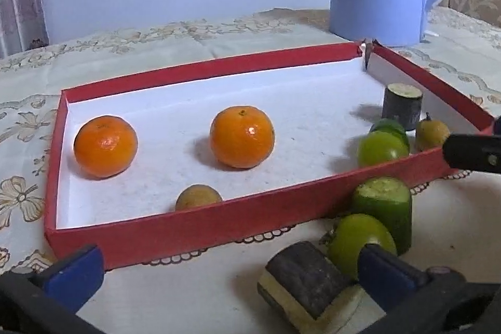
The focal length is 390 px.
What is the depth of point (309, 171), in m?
0.258
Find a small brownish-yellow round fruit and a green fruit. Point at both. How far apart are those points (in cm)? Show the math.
Small brownish-yellow round fruit: at (197, 195), depth ~ 20.2 cm
Green fruit: at (385, 200), depth ~ 18.3 cm
Offset in the image plane ~ 9.5 cm
Depth offset = 20.2 - 18.3 = 1.9 cm
Straight-line distance = sqrt(offset in the image plane**2 + depth offset**2) = sqrt(9.5**2 + 1.9**2) = 9.7 cm
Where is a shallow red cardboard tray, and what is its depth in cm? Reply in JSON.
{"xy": [163, 235], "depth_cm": 18.4}
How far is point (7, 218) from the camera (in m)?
0.221
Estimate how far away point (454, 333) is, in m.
0.060
